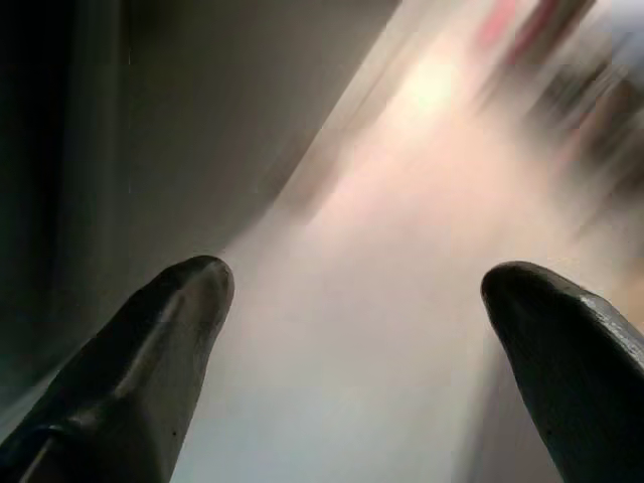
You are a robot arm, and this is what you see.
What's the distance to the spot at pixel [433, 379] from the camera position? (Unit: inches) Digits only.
32.0
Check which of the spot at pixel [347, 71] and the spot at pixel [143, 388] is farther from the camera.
spot at pixel [347, 71]
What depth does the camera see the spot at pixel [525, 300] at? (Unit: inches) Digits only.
3.3
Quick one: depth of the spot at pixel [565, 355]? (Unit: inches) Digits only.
2.8
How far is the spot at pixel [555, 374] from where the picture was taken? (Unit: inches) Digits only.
2.9
